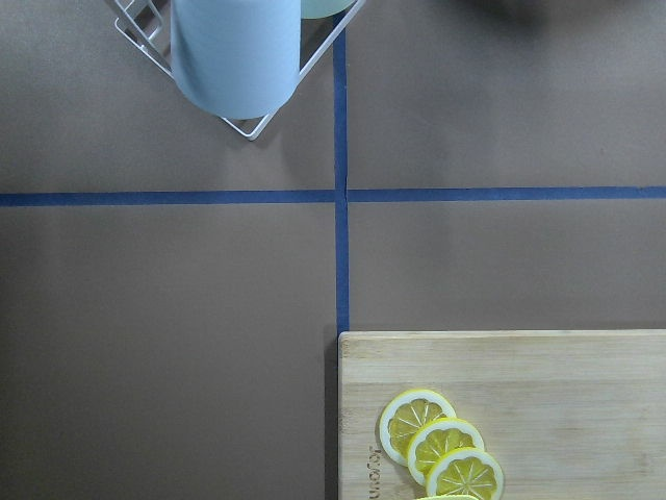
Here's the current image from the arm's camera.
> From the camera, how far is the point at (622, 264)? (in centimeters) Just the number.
38.2
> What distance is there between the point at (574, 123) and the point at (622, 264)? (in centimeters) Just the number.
11.7
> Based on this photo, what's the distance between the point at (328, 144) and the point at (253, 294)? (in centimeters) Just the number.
13.0
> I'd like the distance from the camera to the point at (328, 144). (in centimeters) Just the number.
37.5
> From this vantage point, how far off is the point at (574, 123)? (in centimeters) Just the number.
37.9
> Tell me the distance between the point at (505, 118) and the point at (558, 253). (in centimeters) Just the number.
11.4
